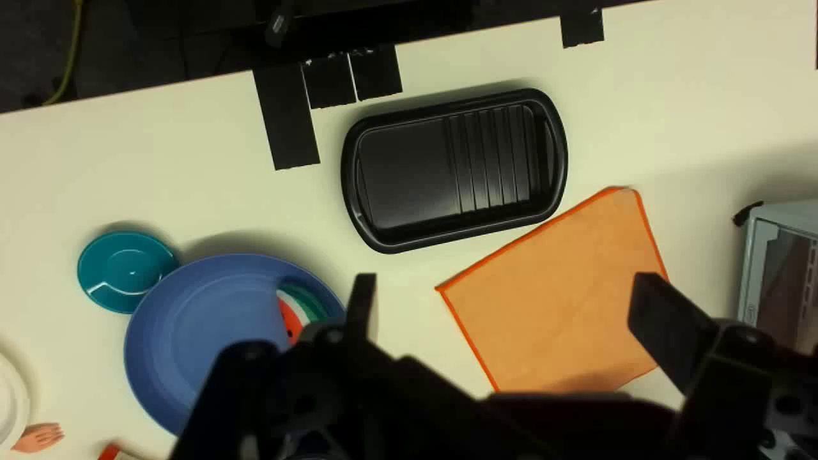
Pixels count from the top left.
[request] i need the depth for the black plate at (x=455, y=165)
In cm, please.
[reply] Roughly 54.2 cm from the viewpoint.
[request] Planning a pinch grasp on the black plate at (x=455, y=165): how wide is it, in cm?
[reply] My estimate is 15.1 cm.
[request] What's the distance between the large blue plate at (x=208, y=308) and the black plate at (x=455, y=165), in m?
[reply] Roughly 0.330 m.
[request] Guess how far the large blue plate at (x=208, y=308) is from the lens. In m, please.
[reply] I'd say 0.541 m.
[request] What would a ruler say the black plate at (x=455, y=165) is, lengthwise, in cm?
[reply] 25.3 cm.
